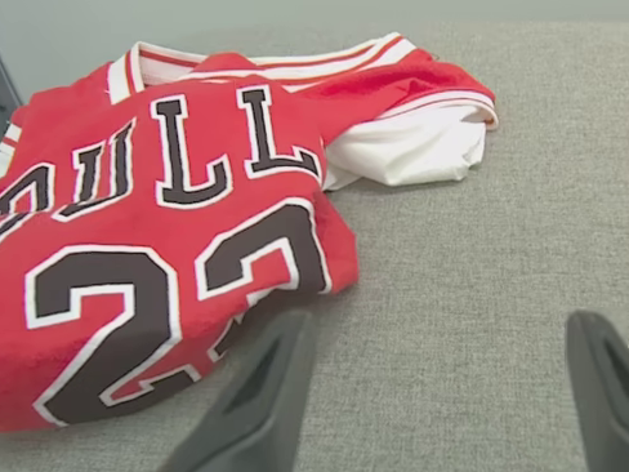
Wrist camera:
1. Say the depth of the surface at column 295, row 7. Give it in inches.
30.9
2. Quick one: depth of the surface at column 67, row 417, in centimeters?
20.1
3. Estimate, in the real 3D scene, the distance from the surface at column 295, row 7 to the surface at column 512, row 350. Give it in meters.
0.661
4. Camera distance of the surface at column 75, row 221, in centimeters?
21.0
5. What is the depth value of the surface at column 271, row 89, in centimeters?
26.2
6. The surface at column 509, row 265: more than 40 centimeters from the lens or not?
no
